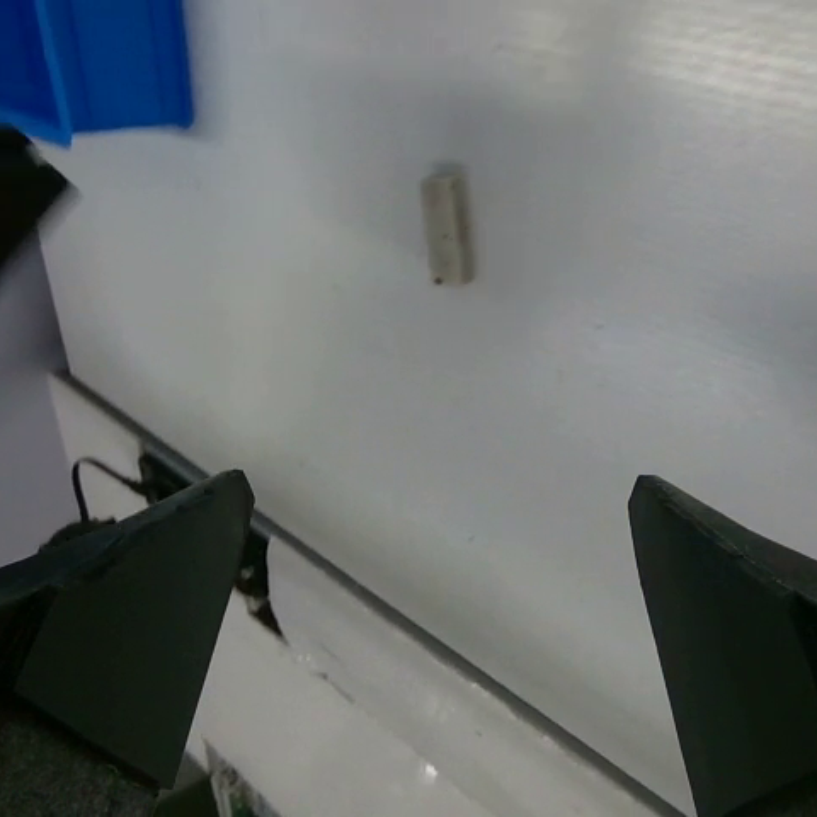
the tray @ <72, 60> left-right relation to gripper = left
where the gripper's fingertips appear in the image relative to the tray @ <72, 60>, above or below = below
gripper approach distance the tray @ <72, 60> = 29.9 centimetres
